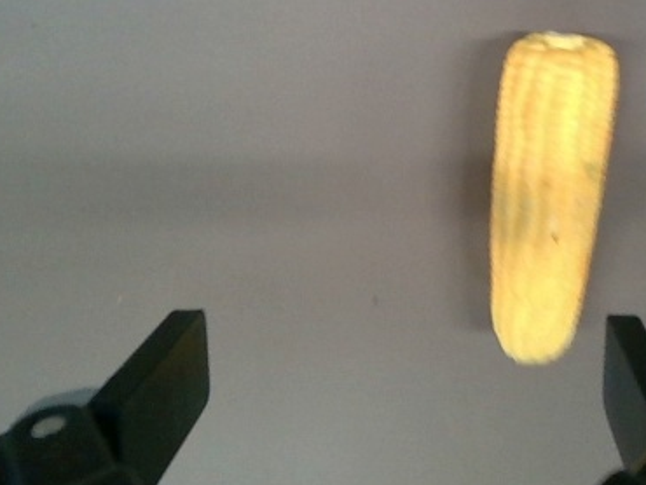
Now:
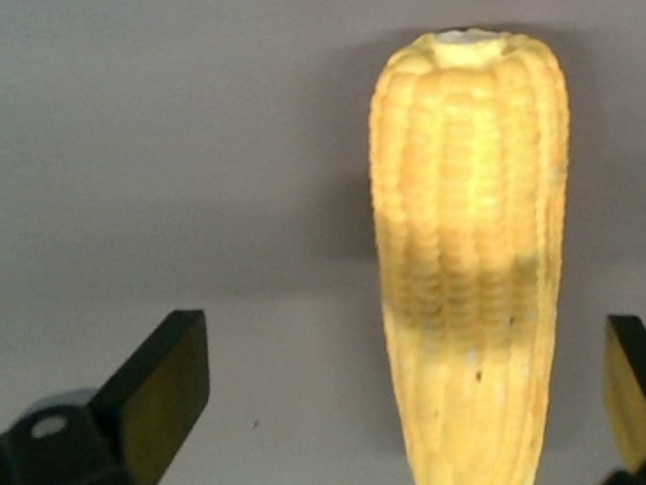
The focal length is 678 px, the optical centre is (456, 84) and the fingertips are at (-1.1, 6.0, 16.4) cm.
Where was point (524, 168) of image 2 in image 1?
[595, 108]
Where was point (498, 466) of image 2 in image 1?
[559, 309]
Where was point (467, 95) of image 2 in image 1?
[568, 63]
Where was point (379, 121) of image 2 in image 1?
[513, 76]
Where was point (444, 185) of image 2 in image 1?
[551, 113]
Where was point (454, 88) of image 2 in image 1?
[562, 58]
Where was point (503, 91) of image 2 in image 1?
[588, 63]
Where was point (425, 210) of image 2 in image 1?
[538, 127]
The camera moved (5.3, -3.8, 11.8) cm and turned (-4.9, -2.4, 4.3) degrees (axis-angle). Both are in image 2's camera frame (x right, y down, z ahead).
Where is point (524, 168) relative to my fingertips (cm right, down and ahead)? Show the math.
Same point in image 1: (595, 108)
Lens distortion: small
Without the rotation = (595, 108) rotated by (4.9, 2.4, -4.3) degrees = (624, 38)
Shift in y = 38 - 168 = -130 px
Pixels from centre = 38 - 84 = -46 px
Depth = (focal length * move down - pixels from centre * move ahead) / shift = (678 * (-3.8) - (-46) * 11.8) / (-130) = (-2576.4 - (-542.8)) / (-130) = -2033.6 / (-130) = 15.6 cm
Right of the camera = (x - centre x) * depth / focal length = (524 - 456) * 15.6 / 678 = 1.6 cm
Down from the camera = (y - centre y) * depth / focal length = (168 - 84) * 15.6 / 678 = 1.9 cm
Offset = (right, down, depth) - fingertips = (1.6, 1.9, 15.6) - (-1.1, 6.0, 16.4) = (2.7, -4.1, -0.8) cm
If I closed now, would that point be between the fingertips? no
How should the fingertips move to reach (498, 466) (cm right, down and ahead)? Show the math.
Same point in image 1: (559, 309)
Lens distortion: small
Without the rotation = (559, 309) rotated by (4.9, 2.4, -4.3) degrees = (600, 239)
Shift in y = 239 - 466 = -227 px
Pixels from centre = 239 - 84 = 155 px
Depth = (focal length * move down - pixels from centre * move ahead) / shift = (678 * (-3.8) - 155 * 11.8) / (-227) = (-2576.4 - 1829) / (-227) = -4405.4 / (-227) = 19.4 cm
Right of the camera ≈ 1.2 cm
Down from the camera ≈ 11.1 cm
Offset = (right, down, depth) - fingertips = (1.2, 11.1, 19.4) - (-1.1, 6.0, 16.4) = (2.3, 5.1, 3.0) cm
If I closed now, would that point be between the fingertips? no
